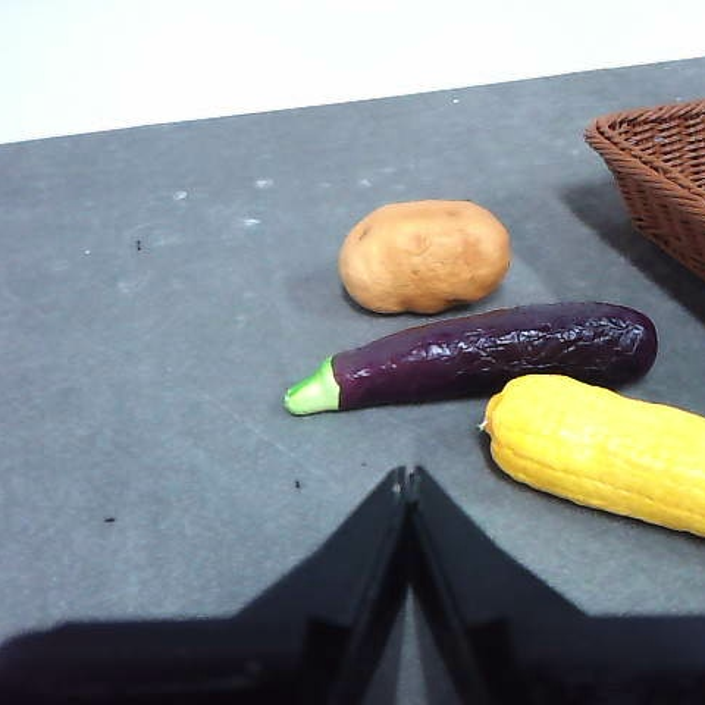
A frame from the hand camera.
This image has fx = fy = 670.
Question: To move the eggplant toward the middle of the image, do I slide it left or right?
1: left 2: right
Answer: 1

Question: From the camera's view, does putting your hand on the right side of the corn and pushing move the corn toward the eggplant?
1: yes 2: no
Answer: 1

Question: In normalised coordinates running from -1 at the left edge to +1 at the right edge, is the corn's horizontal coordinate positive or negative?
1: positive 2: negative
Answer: 1

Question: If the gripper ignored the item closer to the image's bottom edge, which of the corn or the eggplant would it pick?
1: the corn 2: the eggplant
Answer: 2

